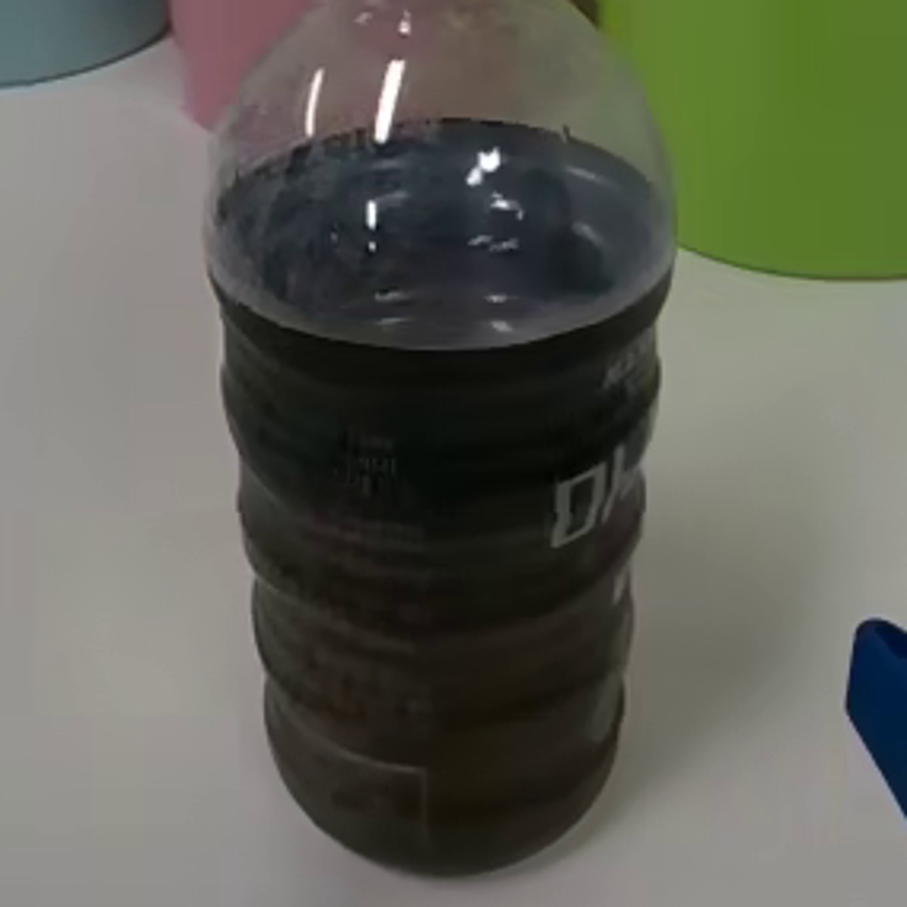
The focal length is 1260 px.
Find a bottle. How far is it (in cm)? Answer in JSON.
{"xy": [443, 342], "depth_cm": 16.0}
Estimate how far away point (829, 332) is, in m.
0.363
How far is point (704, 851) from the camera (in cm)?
22.8
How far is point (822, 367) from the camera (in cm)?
34.9
